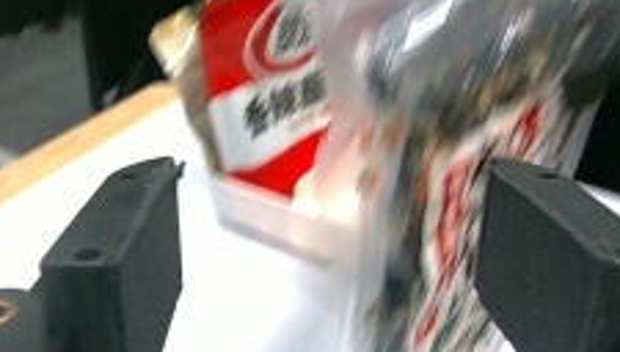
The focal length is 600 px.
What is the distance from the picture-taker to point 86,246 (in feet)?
0.261

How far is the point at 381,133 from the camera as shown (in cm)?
15.0

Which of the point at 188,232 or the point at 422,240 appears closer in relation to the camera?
the point at 422,240

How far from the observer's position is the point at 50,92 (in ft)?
7.088

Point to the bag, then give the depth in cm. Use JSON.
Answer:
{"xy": [456, 149], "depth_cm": 17.0}

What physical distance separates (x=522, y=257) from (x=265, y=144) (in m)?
0.360

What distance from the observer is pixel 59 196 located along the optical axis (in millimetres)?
507

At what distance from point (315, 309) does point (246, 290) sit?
0.052 m

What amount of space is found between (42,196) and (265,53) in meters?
0.236

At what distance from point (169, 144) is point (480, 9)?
469 millimetres

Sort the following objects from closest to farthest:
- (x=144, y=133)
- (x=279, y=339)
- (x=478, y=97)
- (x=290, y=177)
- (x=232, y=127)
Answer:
(x=478, y=97)
(x=279, y=339)
(x=232, y=127)
(x=290, y=177)
(x=144, y=133)

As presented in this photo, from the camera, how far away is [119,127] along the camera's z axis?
2.080 feet

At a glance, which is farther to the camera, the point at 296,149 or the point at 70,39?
the point at 70,39

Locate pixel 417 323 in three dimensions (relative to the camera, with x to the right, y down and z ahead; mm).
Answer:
(36, 50, 200)

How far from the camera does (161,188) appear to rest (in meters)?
0.099

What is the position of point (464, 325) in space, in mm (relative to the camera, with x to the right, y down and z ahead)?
(63, 61, 241)

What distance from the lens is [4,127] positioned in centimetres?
191.5

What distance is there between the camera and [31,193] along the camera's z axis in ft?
1.671
